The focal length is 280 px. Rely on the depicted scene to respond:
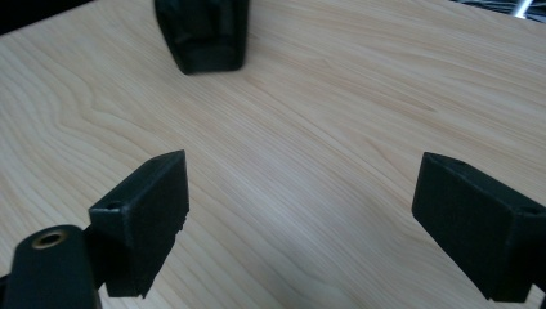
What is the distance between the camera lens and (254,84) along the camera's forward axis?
239 millimetres

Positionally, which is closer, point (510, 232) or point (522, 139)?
point (510, 232)

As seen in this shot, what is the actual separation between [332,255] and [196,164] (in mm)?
104

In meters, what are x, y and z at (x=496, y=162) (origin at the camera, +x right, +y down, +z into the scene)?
(0.144, 0.006, 0.178)

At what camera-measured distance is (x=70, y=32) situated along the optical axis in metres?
0.311

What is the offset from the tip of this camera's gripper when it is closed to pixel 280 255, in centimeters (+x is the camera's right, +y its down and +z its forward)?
(-0.5, 4.7, 3.5)

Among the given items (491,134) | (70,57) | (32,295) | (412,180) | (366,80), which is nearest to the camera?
(32,295)

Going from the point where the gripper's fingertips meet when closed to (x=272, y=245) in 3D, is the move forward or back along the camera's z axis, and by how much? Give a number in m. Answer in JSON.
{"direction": "forward", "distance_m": 0.039}

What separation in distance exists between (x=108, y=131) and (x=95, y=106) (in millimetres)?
38

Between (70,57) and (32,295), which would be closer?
(32,295)

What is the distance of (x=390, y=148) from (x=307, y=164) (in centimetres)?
5.9

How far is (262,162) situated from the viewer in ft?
0.612

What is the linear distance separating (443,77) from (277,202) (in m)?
0.182

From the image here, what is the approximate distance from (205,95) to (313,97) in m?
0.089

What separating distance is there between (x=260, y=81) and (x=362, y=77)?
0.087 m

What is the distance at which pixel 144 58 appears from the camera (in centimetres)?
27.2

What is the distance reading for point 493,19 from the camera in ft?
0.950

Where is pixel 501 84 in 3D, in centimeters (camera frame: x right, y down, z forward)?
(18.6, -5.7, 22.5)

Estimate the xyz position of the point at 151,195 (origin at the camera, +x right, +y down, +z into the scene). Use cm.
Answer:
(-3.0, 1.0, 6.9)

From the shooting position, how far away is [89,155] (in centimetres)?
19.7

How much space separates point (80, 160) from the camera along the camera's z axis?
194 millimetres

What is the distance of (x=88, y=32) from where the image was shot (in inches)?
12.16

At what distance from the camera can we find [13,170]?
191mm

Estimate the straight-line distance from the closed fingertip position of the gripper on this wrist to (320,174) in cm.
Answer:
7.0

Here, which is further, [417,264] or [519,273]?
[417,264]

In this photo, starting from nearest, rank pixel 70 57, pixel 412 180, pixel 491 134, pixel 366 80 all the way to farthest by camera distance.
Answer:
1. pixel 412 180
2. pixel 491 134
3. pixel 366 80
4. pixel 70 57

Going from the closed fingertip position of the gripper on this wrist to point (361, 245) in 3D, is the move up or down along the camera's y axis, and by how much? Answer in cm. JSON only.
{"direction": "down", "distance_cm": 4.2}
